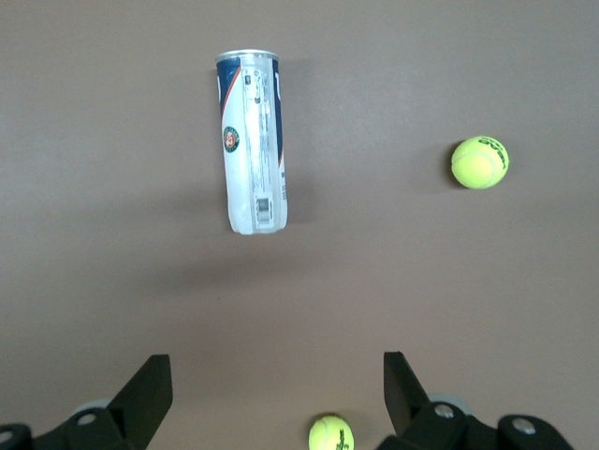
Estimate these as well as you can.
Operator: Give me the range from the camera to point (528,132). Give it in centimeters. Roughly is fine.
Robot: Depth: 49cm.
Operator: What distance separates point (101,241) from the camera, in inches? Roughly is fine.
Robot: Around 20in.
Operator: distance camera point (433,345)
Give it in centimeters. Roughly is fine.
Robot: Roughly 55cm.
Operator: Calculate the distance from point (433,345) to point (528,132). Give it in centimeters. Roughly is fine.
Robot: Around 33cm, point to point.
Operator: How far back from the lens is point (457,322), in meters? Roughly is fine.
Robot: Somewhere near 0.54m.
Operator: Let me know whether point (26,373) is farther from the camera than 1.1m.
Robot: no
